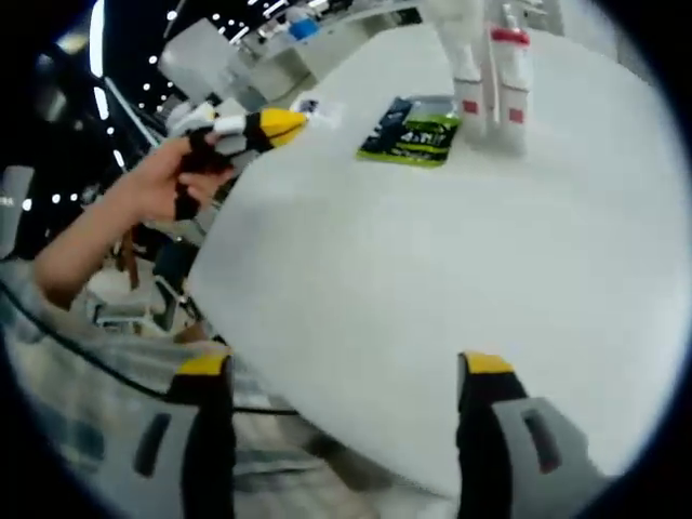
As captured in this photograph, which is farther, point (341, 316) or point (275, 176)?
point (275, 176)

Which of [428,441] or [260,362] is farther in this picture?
[260,362]

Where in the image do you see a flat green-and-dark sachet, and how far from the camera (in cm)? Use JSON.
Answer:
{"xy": [413, 132], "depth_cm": 23.8}

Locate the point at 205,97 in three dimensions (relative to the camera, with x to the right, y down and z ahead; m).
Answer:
(-2.489, -2.833, 2.705)

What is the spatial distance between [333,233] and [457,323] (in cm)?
14.9

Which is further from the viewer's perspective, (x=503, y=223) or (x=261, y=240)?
(x=261, y=240)

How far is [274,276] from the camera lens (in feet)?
0.823

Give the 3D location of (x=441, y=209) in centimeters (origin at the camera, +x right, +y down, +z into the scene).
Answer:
(8.7, -4.3, 18.9)

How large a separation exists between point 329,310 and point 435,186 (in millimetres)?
155

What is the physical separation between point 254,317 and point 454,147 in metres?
0.296

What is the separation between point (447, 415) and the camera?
120mm

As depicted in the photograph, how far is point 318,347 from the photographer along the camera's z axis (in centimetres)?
19.0

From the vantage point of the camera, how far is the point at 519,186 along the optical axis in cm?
15.7

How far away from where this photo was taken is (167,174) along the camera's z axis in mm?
177

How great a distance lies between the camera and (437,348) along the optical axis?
14.6 centimetres

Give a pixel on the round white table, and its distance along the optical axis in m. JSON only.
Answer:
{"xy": [433, 249], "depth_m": 0.179}

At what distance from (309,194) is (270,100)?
3646mm

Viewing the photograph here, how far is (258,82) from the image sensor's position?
2473 mm

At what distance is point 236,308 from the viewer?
262 millimetres
